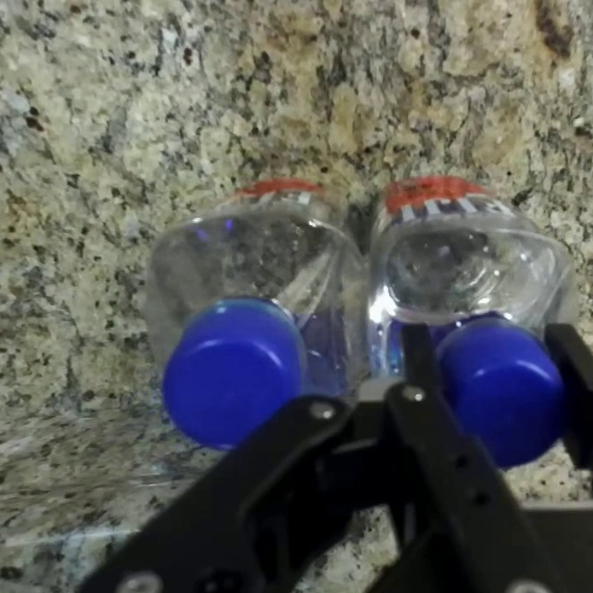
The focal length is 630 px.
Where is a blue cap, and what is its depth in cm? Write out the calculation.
Pixel: (233, 374)
Opposite edges: (171, 417), (291, 320)
Apparent size = √((291 − 171)² + (417 − 320)²) = 154 px
Physical size ≈ 3.6 cm
Depth = focal length × physical size / apparent size = 630 × 3.6 / 154 = 14.7 cm
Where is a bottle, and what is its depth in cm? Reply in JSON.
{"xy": [256, 267], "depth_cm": 18.2}
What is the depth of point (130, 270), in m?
0.307
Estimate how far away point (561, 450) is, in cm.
23.6
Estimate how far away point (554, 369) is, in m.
0.147
